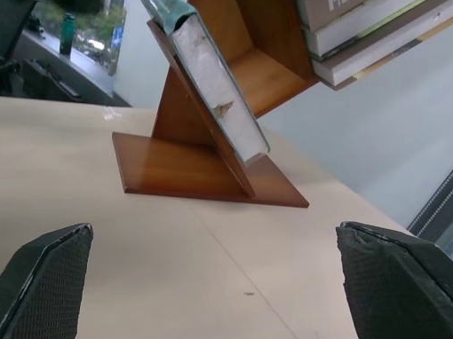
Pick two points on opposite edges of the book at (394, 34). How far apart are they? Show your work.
Real size ≈ 3.0 cm
Edges: (388, 22), (401, 46)
Size in pixels = √((401 - 388)² + (46 - 22)²) = 27 px
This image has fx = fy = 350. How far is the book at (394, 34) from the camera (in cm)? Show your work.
Distance = focal length · real size / size in pixels = 350 · 3.0 / 27 = 38.9 cm
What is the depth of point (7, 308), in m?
0.061
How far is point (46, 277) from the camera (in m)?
0.072
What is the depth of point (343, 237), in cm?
9.9
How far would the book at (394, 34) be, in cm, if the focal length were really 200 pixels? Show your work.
Distance = focal length · real size / size in pixels = 200 · 3.0 / 27 = 22.2 cm
